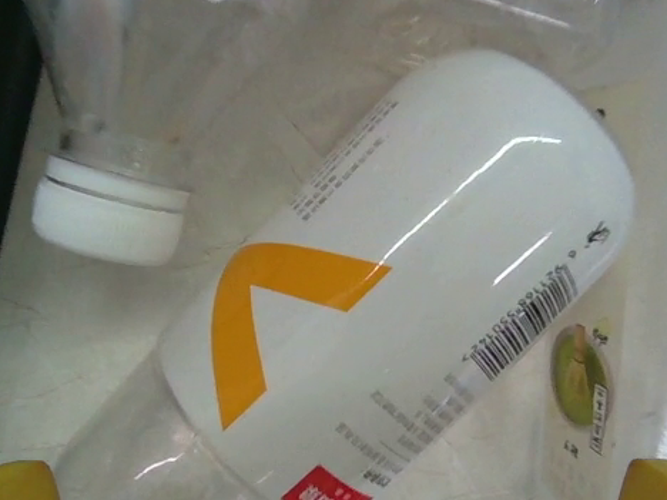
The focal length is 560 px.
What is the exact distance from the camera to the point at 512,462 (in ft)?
0.63

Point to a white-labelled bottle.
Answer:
(414, 306)

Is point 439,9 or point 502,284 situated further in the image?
point 439,9

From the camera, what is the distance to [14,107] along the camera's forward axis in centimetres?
14.0

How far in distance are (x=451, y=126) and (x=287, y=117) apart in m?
0.07

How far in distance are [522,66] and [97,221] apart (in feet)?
0.30

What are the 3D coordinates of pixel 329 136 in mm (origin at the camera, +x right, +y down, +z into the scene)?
(-1, -34, 168)

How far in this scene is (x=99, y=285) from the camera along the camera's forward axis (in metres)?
0.16

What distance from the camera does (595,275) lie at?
11.8 centimetres

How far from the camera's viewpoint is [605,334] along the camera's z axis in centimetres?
14.7

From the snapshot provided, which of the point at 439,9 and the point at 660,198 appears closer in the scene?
the point at 660,198

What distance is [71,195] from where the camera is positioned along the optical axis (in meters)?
0.12

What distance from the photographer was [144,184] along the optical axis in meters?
0.12

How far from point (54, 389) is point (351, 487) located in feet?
0.33

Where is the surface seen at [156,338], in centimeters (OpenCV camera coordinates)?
(-5.3, 2.7, 16.6)

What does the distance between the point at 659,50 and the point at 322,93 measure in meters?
0.09

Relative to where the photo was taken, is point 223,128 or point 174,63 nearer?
point 174,63

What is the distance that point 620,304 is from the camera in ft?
0.46
